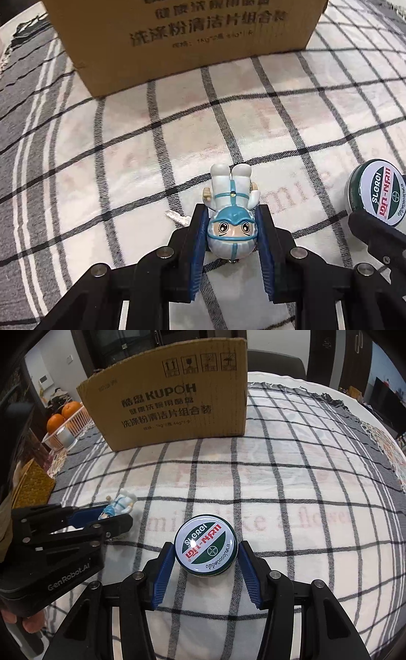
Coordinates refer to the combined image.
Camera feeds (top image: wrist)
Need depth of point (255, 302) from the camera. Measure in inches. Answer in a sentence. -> The estimated depth of point (255, 302) from the camera is 4.9 in.
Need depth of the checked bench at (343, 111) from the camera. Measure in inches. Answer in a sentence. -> The estimated depth of the checked bench at (343, 111) from the camera is 6.9 in.
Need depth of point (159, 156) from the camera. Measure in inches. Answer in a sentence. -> The estimated depth of point (159, 156) from the camera is 6.6 in.
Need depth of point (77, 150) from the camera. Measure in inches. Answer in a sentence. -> The estimated depth of point (77, 150) from the camera is 6.8 in.
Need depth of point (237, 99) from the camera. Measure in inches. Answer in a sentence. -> The estimated depth of point (237, 99) from the camera is 7.2 in.
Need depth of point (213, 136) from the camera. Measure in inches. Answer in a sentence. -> The estimated depth of point (213, 136) from the camera is 6.7 in.
